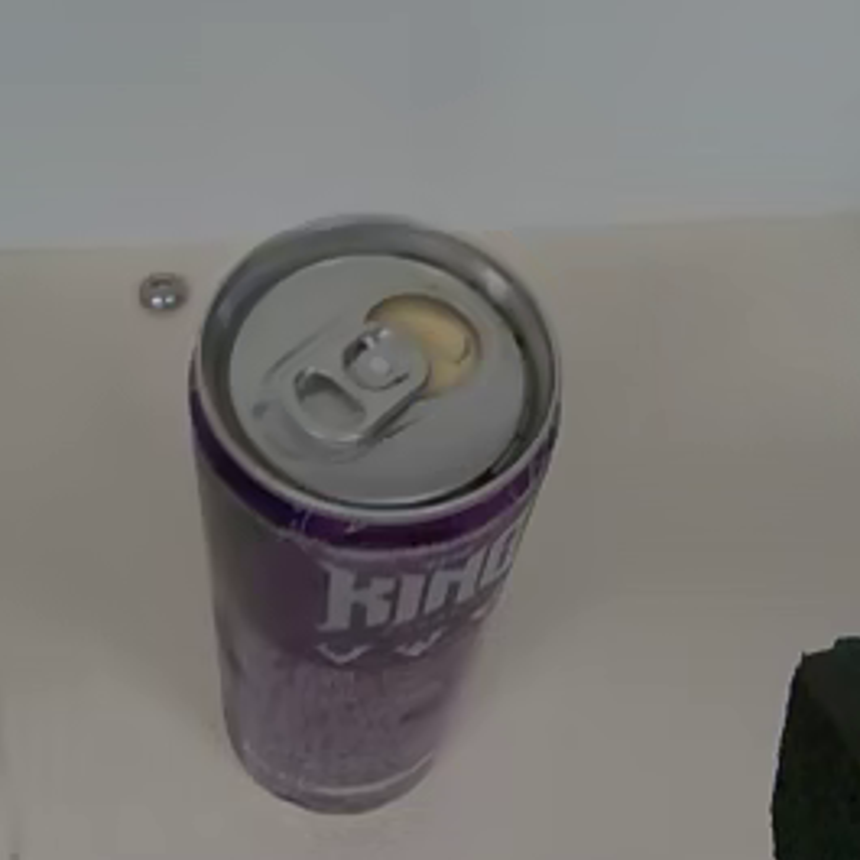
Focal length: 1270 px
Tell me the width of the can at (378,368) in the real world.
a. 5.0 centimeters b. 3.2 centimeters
a
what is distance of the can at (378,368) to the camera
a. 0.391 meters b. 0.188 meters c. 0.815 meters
b
